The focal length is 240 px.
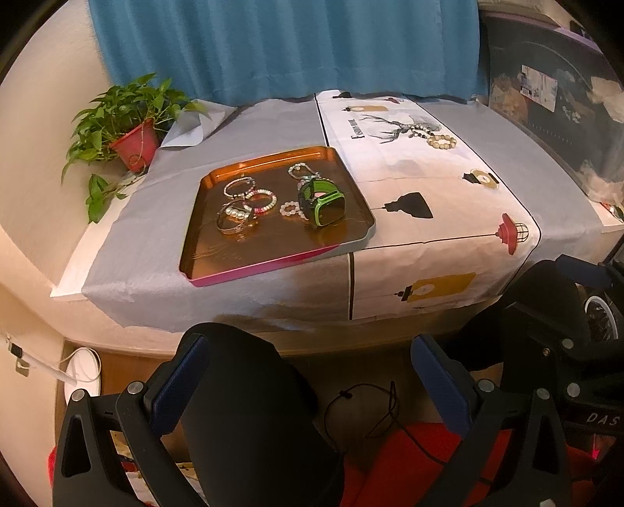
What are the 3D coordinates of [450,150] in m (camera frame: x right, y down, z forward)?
(0.283, -0.232, 0.385)

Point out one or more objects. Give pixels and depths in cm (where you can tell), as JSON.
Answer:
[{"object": "small white bead ring", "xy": [291, 210]}, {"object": "dark cabinet", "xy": [554, 98]}, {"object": "orange tray", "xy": [218, 257], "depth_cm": 29.4}, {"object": "blue curtain", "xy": [281, 47]}, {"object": "cream bead bracelet", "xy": [441, 141]}, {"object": "potted green plant", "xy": [133, 129], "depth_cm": 44.8}]

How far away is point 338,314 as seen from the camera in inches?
14.01

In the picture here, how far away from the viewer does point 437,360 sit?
0.263 ft

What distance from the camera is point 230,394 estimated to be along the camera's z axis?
0.633 feet

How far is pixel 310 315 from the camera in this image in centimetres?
35.2

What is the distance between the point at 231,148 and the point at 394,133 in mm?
373

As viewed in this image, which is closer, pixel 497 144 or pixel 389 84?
pixel 497 144

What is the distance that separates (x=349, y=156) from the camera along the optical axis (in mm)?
395

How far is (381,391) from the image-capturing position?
0.615m

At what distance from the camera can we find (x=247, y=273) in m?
0.263

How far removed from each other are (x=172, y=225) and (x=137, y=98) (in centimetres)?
43.3

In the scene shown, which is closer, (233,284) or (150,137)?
(233,284)

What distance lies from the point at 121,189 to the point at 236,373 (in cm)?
66.2

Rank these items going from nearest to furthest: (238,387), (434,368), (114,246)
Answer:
(434,368)
(238,387)
(114,246)

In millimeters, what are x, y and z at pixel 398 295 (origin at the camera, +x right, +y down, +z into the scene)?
(125, 44, 322)

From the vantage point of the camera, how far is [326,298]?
12.43 inches

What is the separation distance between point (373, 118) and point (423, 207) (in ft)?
1.159
